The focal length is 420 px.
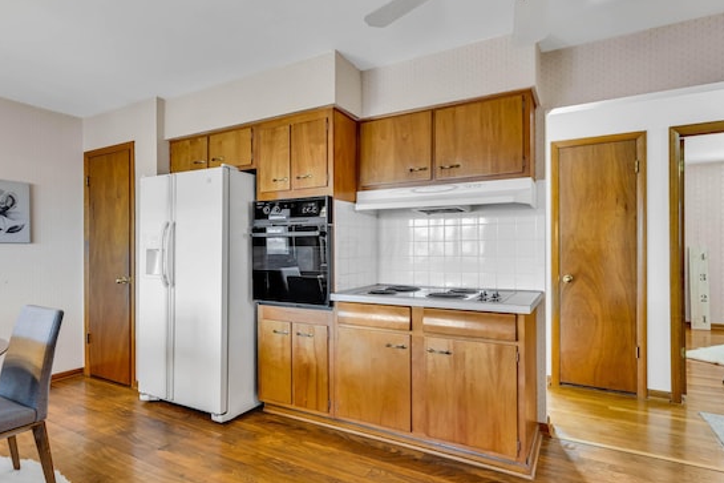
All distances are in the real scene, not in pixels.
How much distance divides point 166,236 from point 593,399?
3613mm

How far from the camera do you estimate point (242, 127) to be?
129 inches

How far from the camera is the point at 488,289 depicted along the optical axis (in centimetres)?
294

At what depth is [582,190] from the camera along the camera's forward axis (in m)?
3.66

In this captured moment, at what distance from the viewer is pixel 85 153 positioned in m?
4.07

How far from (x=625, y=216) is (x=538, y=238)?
1.26m

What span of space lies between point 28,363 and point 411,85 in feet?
9.20

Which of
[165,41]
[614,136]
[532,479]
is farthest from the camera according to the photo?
[614,136]

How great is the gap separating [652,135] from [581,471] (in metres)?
2.65

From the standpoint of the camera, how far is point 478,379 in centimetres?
234

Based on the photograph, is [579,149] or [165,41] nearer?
[165,41]

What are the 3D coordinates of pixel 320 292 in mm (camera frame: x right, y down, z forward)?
(-286, 349, 2872)

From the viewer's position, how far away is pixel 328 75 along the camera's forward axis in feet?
9.38

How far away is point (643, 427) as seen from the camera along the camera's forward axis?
2.87 m

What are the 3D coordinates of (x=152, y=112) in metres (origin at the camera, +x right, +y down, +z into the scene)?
(-1.83, -1.12, 3.61)

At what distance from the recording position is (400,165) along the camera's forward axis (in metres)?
3.04

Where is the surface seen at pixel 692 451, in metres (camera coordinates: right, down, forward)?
(1.96, 1.25, 2.53)

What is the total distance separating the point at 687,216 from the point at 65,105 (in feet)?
26.3

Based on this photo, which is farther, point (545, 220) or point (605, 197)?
point (605, 197)

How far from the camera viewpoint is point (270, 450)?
99.2 inches

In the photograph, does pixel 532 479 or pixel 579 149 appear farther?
pixel 579 149

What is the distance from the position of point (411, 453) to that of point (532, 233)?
1.60 meters

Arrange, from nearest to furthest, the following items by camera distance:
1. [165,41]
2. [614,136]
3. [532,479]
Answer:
[532,479] < [165,41] < [614,136]
